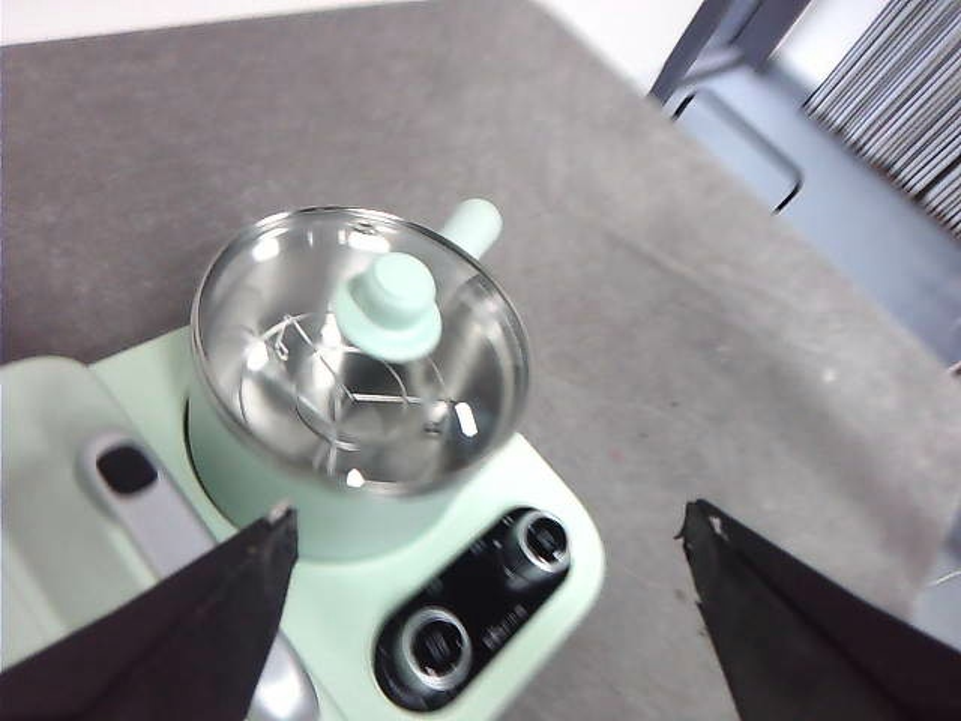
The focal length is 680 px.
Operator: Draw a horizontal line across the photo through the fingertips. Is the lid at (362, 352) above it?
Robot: Yes
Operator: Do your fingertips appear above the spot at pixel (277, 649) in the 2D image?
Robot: Yes
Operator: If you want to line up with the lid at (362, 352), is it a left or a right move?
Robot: Left
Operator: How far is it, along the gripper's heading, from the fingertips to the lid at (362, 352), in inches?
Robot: Roughly 6.9in
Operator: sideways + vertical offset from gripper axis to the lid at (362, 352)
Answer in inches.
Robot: Left: 2.3in / down: 1.2in
